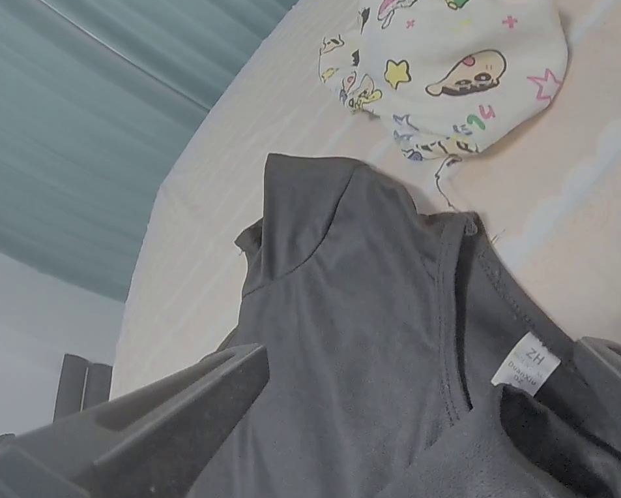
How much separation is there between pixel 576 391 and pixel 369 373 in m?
0.115

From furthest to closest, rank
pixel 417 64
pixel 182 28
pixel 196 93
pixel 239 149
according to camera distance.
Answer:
pixel 196 93, pixel 182 28, pixel 239 149, pixel 417 64

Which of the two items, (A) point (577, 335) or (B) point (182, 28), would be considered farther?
(B) point (182, 28)

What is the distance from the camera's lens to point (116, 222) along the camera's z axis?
2.132 meters

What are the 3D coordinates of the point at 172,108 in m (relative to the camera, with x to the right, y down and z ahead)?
(-0.704, -0.641, 1.573)

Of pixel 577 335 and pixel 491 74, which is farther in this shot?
pixel 491 74

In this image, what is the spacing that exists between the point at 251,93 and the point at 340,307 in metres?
0.721

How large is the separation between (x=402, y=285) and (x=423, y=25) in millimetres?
170

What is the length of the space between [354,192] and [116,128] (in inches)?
70.55

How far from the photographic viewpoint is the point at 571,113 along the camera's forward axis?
139 mm

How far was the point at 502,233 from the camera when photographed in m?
0.160

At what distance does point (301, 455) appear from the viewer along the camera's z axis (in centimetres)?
21.9

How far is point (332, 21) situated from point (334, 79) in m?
0.329

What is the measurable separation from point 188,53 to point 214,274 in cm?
132.0

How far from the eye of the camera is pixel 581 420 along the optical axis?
0.322ft

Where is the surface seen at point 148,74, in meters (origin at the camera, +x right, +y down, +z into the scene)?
(-0.786, -0.746, 1.419)

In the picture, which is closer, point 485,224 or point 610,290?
point 610,290

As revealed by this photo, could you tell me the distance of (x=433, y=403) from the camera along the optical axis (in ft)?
0.526

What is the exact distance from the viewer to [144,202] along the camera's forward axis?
2.010 metres

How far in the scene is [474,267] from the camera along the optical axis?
164 mm

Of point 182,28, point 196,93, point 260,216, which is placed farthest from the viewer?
point 196,93

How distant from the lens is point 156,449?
63mm

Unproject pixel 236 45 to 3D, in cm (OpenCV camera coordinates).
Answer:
(-37.7, -87.9, 137.8)
